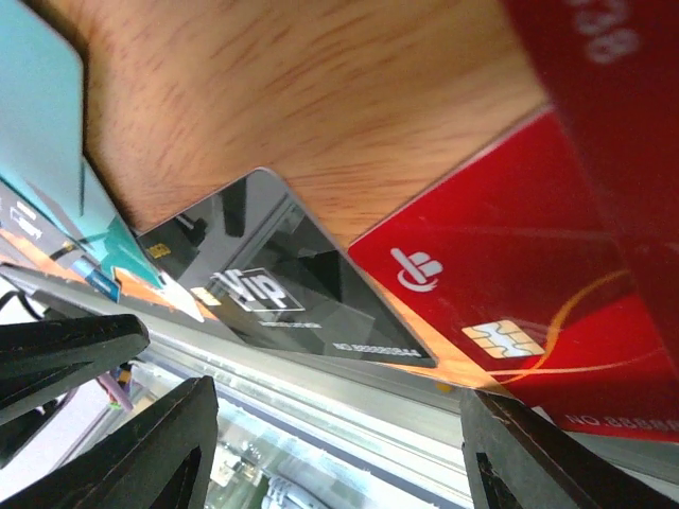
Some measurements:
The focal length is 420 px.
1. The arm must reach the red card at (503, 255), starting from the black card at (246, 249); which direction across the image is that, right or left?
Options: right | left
right
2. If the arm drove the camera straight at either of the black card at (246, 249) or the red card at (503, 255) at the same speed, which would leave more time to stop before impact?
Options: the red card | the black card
the black card
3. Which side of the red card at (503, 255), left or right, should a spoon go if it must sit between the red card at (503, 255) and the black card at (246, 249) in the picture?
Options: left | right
left
